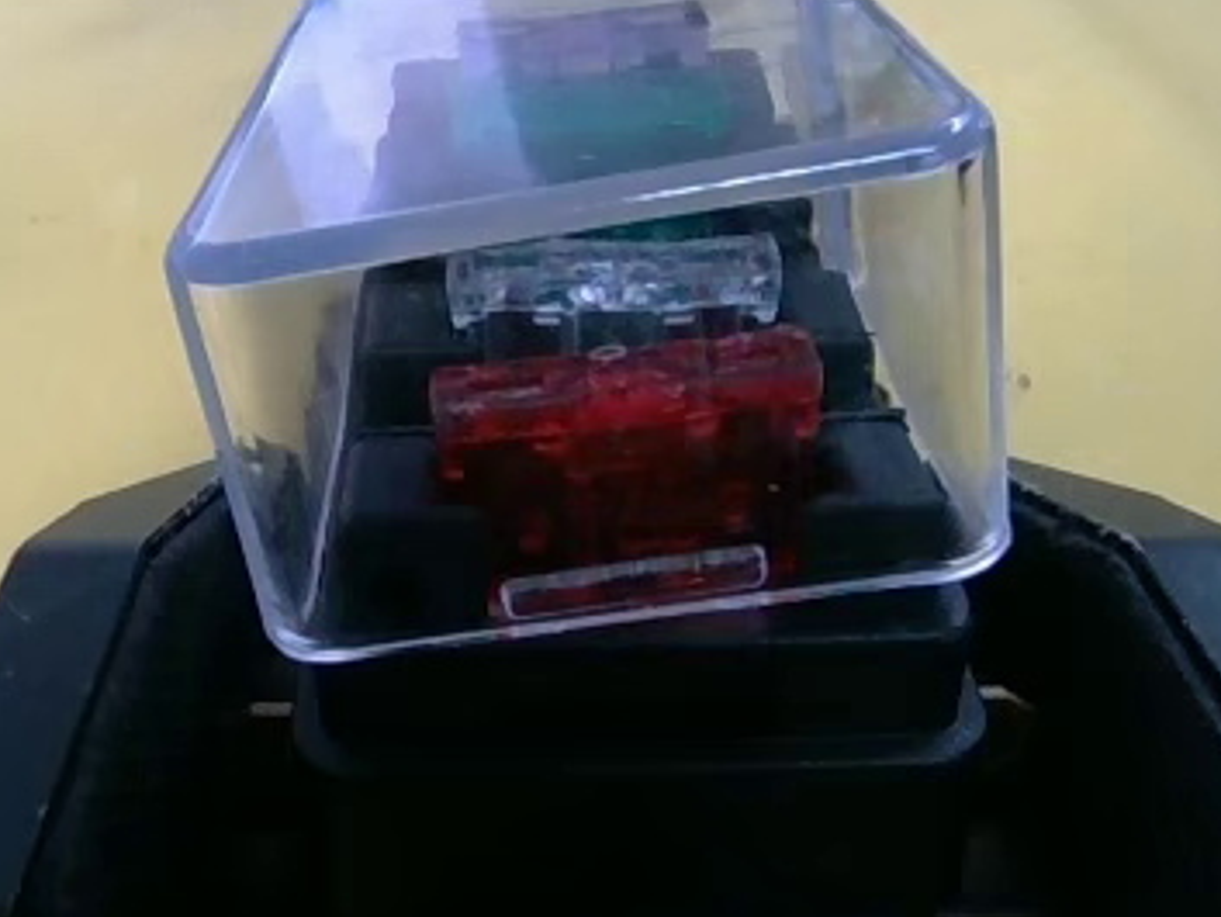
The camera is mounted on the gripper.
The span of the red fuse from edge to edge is 13 mm.
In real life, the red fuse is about 19 mm long.
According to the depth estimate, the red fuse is 73 mm from the camera.
